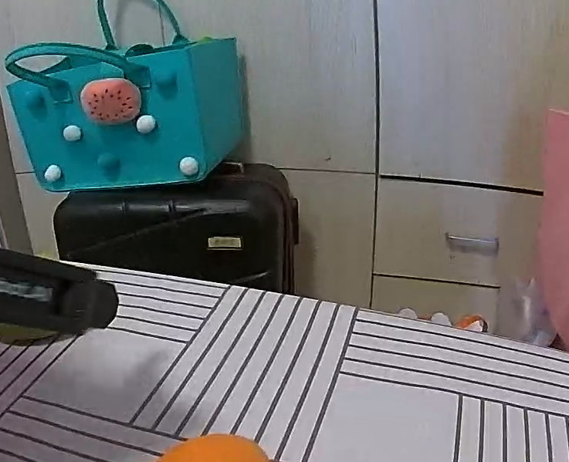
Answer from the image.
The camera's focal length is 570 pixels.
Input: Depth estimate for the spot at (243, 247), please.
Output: The camera sees the spot at (243, 247) at a depth of 83.4 cm.
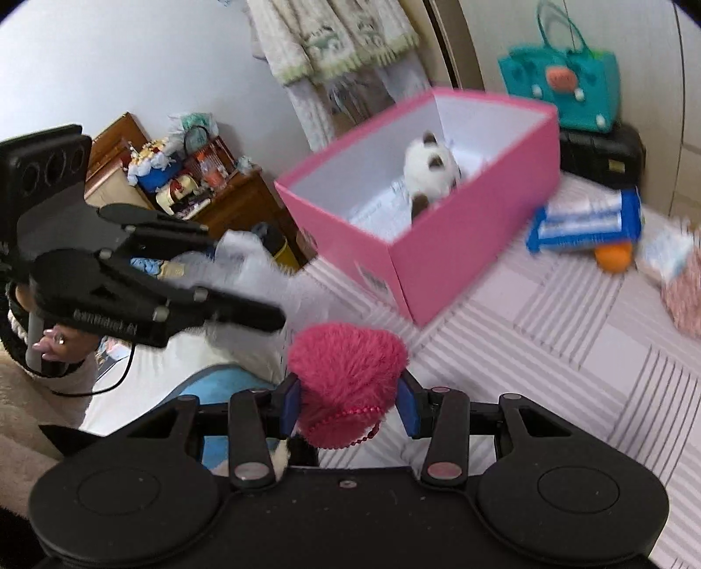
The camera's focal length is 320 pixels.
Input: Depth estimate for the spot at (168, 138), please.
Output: The camera sees the spot at (168, 138) at a depth of 113.4 cm.
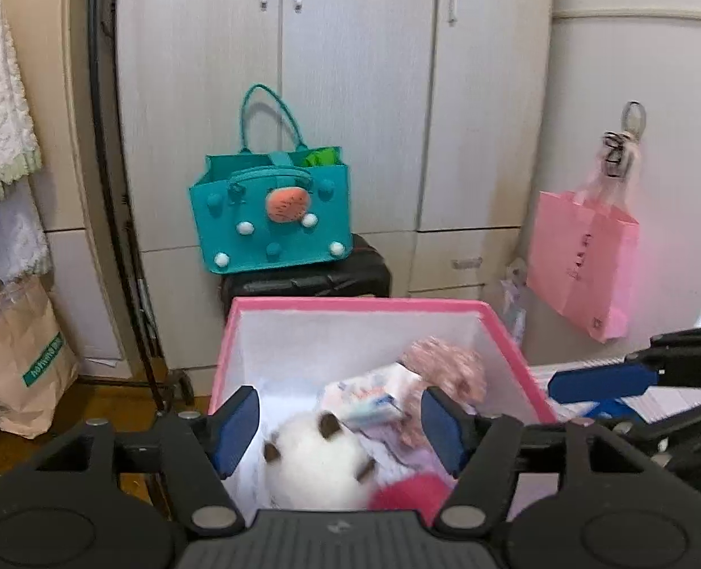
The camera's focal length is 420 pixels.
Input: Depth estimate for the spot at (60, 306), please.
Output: The camera sees the spot at (60, 306) at a depth of 106.7 cm.
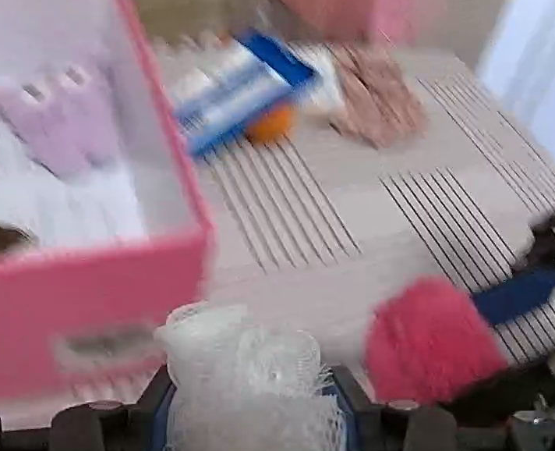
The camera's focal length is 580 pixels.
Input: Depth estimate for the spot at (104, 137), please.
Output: The camera sees the spot at (104, 137) at a depth of 38.7 cm.
